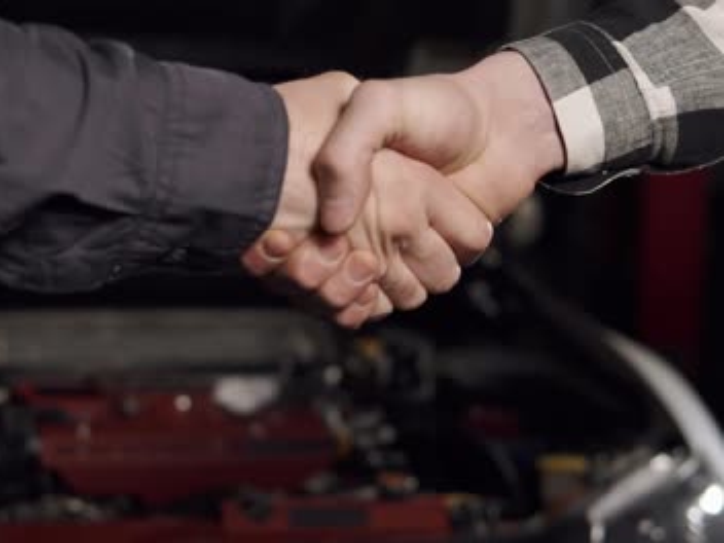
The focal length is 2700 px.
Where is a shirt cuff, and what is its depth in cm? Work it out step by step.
Position in the image: (216, 167)
Opposite edges: (200, 270), (231, 75)
Span in pixels = √((231 - 200)² + (270 - 75)²) = 197 px
True span ≈ 12.0 cm
Distance = focal length · true span / span in pixels = 2700 · 12.0 / 197 = 164.5 cm
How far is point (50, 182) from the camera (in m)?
1.581
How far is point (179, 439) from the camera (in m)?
2.335
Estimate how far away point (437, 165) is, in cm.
178.2
